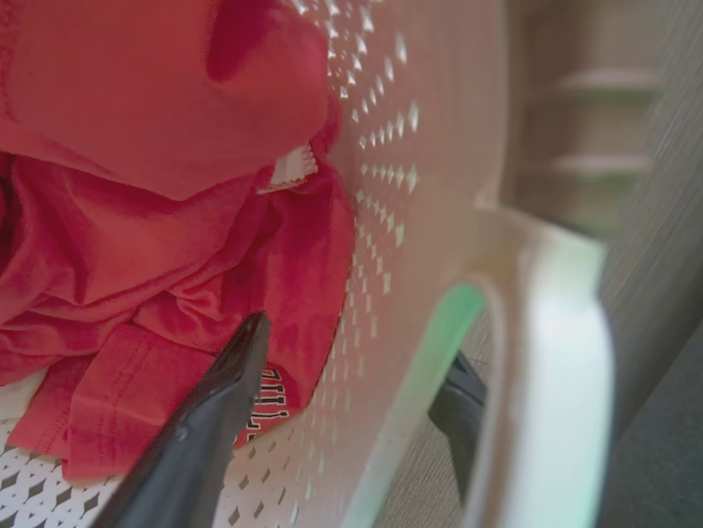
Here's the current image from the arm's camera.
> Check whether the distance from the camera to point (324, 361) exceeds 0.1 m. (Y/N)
Y
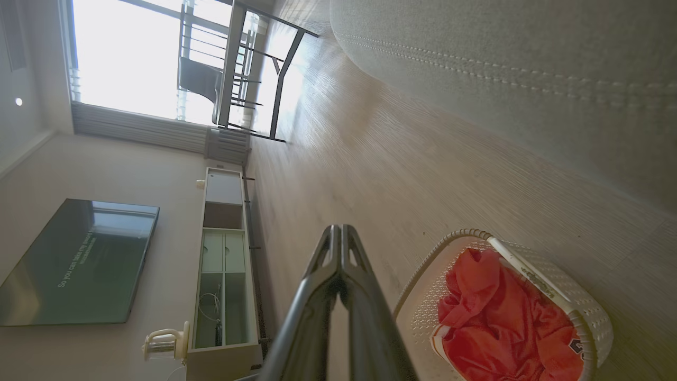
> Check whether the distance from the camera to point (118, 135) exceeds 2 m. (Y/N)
Y
